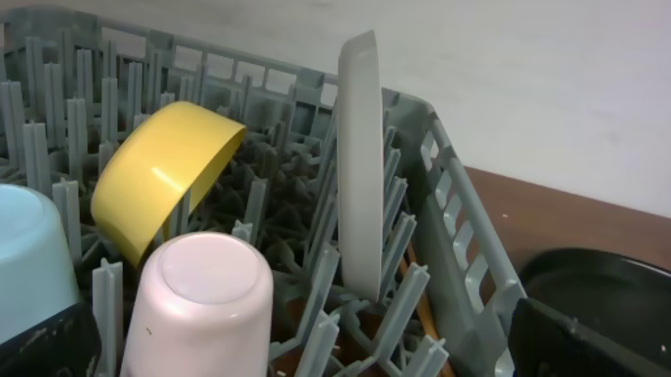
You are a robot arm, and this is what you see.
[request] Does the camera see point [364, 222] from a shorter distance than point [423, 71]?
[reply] Yes.
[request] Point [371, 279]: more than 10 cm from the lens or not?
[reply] Yes.
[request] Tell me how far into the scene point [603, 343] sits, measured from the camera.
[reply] 7.4 cm.
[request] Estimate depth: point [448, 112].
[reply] 61.3 cm.
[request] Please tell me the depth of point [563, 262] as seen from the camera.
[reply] 46.4 cm.
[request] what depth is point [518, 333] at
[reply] 9.6 cm.
